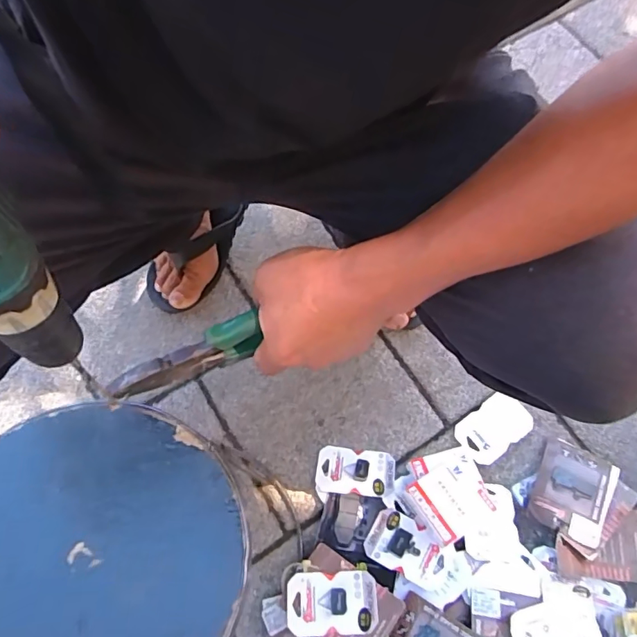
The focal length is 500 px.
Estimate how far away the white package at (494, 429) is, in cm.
66.3
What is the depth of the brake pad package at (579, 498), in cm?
62.8
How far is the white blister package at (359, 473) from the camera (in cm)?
64.2
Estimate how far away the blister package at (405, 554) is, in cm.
59.2
